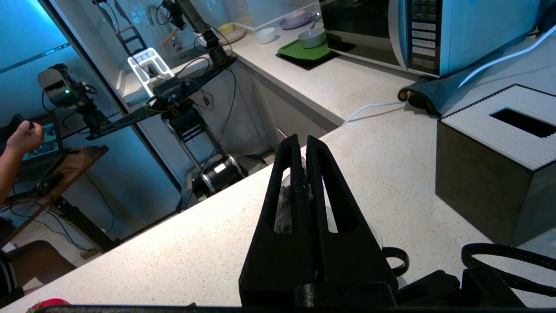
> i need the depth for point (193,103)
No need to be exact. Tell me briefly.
Maybe 56 inches.
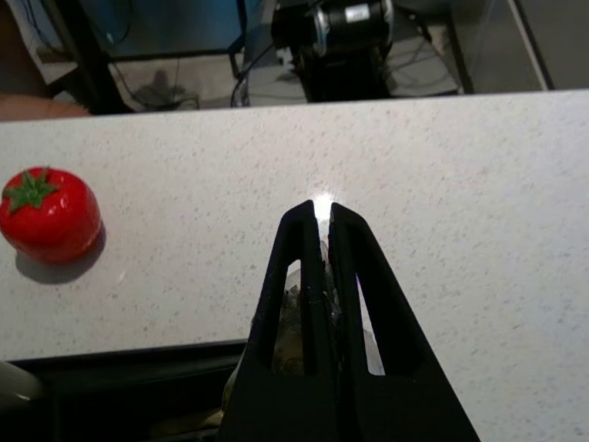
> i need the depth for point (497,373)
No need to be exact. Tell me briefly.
Maybe 14 inches.
